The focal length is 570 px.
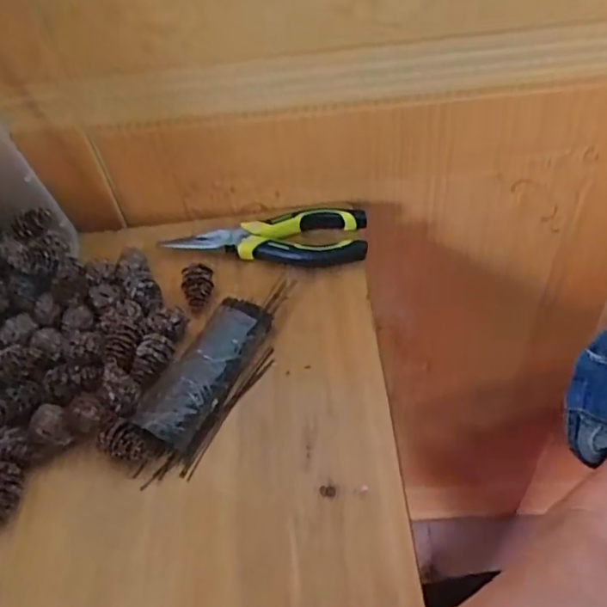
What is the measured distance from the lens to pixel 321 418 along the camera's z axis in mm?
342

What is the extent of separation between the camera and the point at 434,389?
0.711m

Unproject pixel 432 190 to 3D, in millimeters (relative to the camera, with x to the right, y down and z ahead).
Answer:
(106, -93, 469)

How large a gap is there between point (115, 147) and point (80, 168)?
0.039 m

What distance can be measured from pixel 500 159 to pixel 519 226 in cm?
7.4

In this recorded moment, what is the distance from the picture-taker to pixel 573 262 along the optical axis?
532 millimetres

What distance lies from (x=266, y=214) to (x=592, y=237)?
0.953 ft

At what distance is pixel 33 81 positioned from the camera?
15.58 inches

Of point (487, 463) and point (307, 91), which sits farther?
point (487, 463)

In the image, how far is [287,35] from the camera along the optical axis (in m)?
0.375

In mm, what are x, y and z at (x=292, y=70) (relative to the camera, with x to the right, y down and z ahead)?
(-7, -163, 396)

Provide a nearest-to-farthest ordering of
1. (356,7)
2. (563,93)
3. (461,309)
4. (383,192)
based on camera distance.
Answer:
(356,7), (563,93), (383,192), (461,309)

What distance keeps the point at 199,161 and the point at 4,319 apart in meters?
0.183

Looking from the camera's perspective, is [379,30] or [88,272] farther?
[88,272]

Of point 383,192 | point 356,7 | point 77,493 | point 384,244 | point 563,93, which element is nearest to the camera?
point 77,493

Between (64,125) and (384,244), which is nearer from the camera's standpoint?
(64,125)

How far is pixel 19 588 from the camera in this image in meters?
0.290

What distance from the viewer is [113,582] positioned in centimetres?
28.8

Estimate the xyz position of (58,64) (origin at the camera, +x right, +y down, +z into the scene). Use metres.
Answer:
(-0.167, -0.162, 0.387)

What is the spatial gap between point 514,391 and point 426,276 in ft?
0.826

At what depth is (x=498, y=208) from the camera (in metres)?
0.484

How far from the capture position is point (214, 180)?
1.507ft

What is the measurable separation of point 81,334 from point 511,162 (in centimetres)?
34.8
